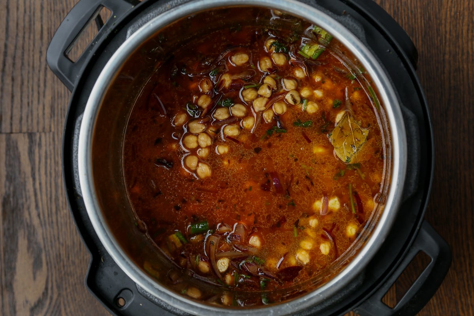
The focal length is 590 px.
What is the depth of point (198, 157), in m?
0.49
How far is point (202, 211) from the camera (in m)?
0.49
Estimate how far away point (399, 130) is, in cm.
42.4
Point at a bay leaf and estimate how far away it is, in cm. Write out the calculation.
Pixel: (348, 138)
Opposite edges: (348, 111), (348, 163)
Apparent size = 163 - 111 = 52 px
Real size: about 4.2 cm
Distance from the camera = focal length * real size / apparent size = 590 * 4.2 / 52 = 47.7 cm
